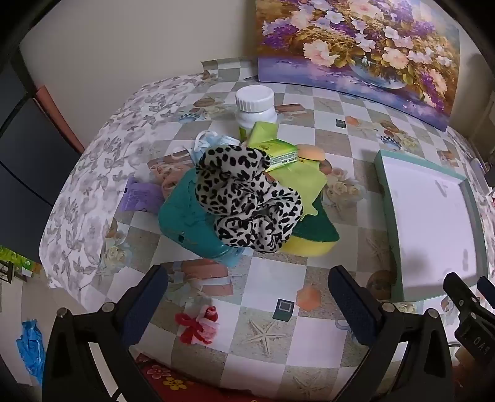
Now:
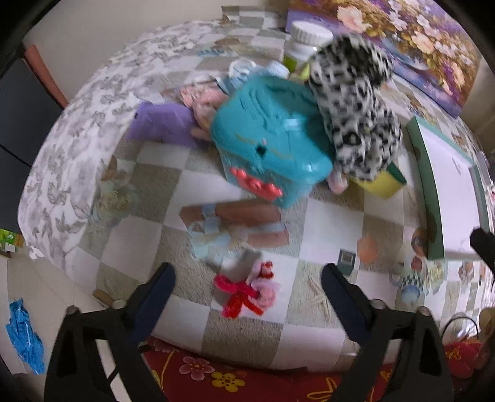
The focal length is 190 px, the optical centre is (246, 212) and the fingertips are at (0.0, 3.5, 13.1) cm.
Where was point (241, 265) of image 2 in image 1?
[196, 307]
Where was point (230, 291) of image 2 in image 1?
[185, 325]
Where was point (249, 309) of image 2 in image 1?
[197, 339]
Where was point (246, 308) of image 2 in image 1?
[195, 338]
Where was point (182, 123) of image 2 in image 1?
[157, 199]
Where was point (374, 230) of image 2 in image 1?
[317, 281]
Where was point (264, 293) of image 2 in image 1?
[205, 329]
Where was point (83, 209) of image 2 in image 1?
[94, 257]
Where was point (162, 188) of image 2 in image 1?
[147, 247]
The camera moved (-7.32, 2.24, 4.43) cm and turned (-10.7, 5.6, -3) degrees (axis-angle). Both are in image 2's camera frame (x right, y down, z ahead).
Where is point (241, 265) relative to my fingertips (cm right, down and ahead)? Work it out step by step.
In image 1: (196, 307)
Lens distortion: too large to triangulate
Estimated depth ≈ 15.1 cm
Right of the camera = (x − centre x) × depth ÷ focal length = (241 − 246) × 15.1 ÷ 190 = -0.4 cm
Down from the camera = (y − centre y) × depth ÷ focal length = (265 − 212) × 15.1 ÷ 190 = 4.2 cm
From the fingertips = (right, down, depth) − fingertips = (-0.4, 4.2, 15.1) − (0.0, 3.5, 13.1) = (-0.4, 0.7, 2.0) cm
Is that point where the fingertips would close? no
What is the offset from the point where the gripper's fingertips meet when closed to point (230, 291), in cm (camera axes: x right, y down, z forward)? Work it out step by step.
In image 1: (185, 325)
Lens distortion: too large to triangulate
Estimated depth ≈ 14.2 cm
Right of the camera ≈ -1.2 cm
Down from the camera ≈ 6.3 cm
From the fingertips = (right, down, depth) − fingertips = (-1.2, 6.3, 14.2) − (0.0, 3.5, 13.1) = (-1.2, 2.8, 1.1) cm
Is that point where the fingertips would close? no
